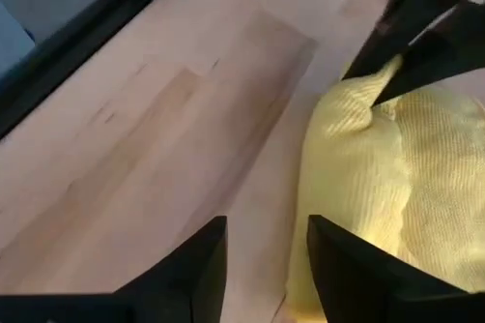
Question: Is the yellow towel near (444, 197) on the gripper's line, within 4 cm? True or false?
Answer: False.

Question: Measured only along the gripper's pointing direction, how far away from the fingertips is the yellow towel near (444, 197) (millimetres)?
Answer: Approx. 48 mm.

